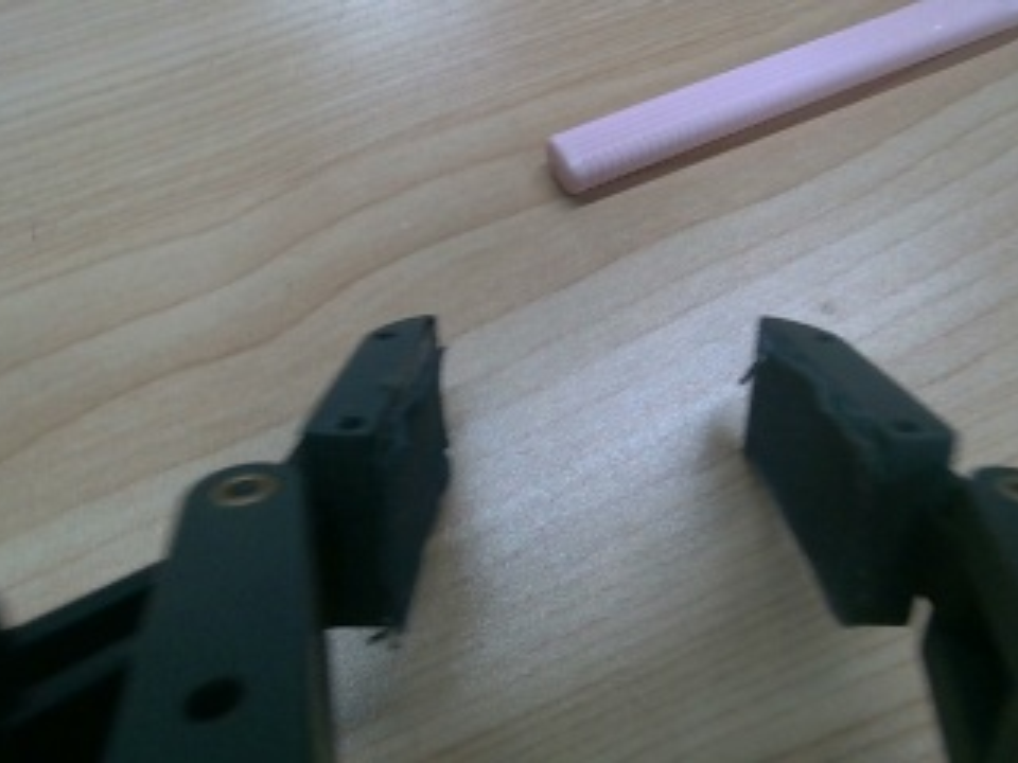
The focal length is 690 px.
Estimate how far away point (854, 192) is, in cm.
13.7
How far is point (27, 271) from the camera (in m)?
0.13
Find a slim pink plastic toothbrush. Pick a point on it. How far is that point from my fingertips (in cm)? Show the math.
Where the fingertips would meet: pixel (615, 394), depth: about 11.2 cm
Slim pink plastic toothbrush: pixel (723, 103), depth: about 13.7 cm
Ahead = object depth - fingertip depth = 13.7 - 11.2 = 2.5 cm
Right of the fingertips: about 2.4 cm
Down from the fingertips: about -5.7 cm
Straight-line distance = sqrt(ahead^2 + right^2 + down^2) = sqrt(2.5^2 + 2.4^2 + (-5.7)^2) = 6.7 cm
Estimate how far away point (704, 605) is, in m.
0.11
